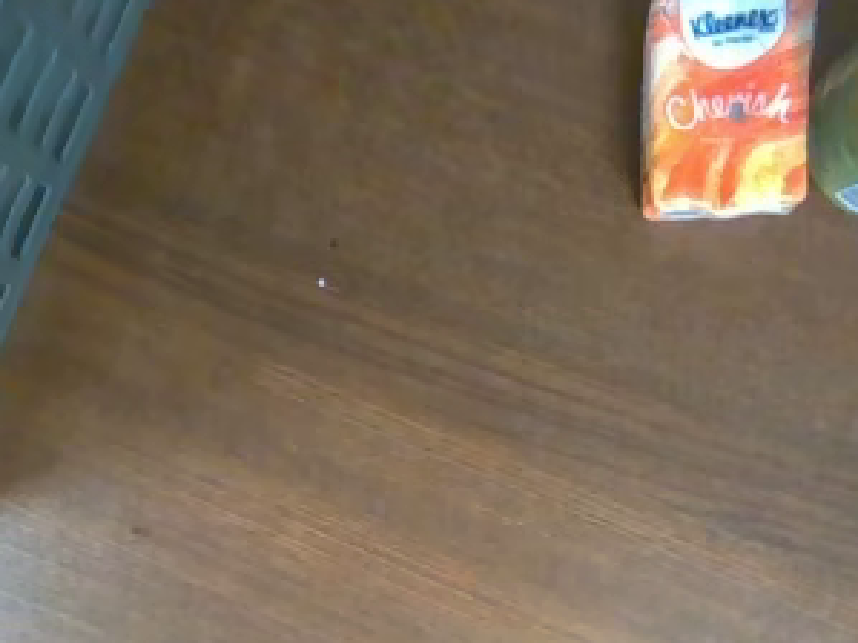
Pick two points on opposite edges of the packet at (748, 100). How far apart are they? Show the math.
Real span ~ 5.4 cm
Edges: (644, 100), (807, 100)
Span in pixels = 807 - 644 = 163 px
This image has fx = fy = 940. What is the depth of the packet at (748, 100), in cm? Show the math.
Depth = focal length * real span / span in pixels = 940 * 5.4 / 163 = 31.1 cm
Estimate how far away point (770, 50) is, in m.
0.313
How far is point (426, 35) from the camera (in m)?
0.349
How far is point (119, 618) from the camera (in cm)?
38.0
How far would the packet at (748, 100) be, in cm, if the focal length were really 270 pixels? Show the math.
Depth = focal length * real span / span in pixels = 270 * 5.4 / 163 = 8.9 cm
